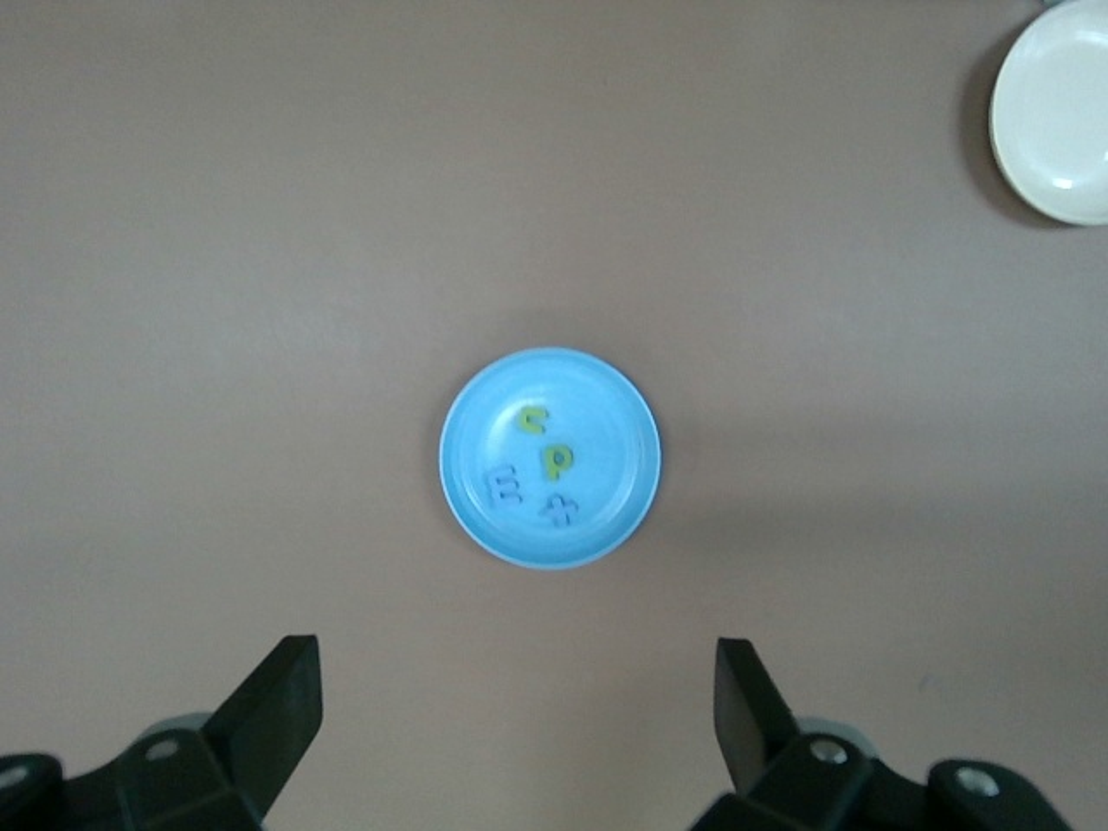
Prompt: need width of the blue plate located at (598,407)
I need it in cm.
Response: Something like 20.1 cm.

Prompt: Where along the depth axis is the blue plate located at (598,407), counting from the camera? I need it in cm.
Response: Roughly 62.5 cm from the viewpoint.

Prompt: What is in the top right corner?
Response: A white dish

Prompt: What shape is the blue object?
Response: Round

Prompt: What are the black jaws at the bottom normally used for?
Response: Gripping objects

